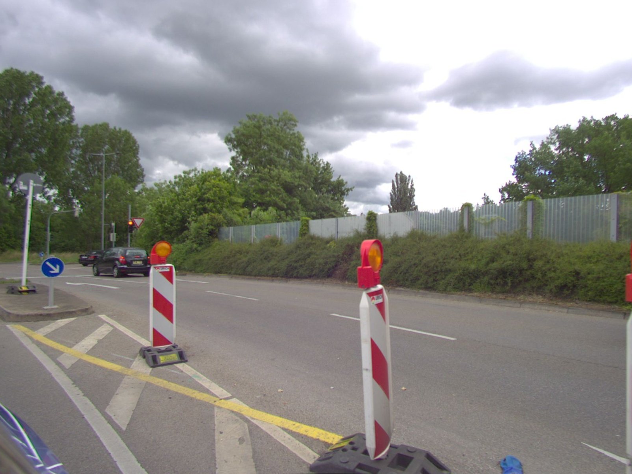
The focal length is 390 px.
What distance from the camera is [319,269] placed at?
15.3m

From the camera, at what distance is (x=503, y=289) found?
987 centimetres

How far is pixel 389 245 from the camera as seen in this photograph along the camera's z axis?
1379cm

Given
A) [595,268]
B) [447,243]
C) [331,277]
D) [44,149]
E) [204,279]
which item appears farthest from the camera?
[44,149]

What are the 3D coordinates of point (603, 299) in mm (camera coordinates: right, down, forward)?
(6082, 1285, 8064)

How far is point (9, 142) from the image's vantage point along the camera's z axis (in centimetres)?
5584

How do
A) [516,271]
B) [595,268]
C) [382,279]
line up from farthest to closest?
[382,279] → [516,271] → [595,268]

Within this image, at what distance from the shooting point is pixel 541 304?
856 cm

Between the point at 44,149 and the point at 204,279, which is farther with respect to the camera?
the point at 44,149

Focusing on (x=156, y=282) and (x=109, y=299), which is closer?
(x=109, y=299)

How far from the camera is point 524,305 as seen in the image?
8.48 meters

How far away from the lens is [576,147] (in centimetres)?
3042

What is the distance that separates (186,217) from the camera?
1051 inches

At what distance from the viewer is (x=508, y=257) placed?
970cm

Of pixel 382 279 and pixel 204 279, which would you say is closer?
pixel 382 279

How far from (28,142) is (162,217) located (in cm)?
4284

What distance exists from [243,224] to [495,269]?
17.9 metres

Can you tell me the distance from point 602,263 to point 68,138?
6997 cm

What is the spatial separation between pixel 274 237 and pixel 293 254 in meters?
3.24

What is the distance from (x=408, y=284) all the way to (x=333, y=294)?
271 centimetres

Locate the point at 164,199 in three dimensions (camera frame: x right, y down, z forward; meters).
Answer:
(-9.80, -2.36, 26.04)

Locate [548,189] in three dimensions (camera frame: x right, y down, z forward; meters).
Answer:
(17.34, -3.49, 28.60)

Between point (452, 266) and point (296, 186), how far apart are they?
23572mm
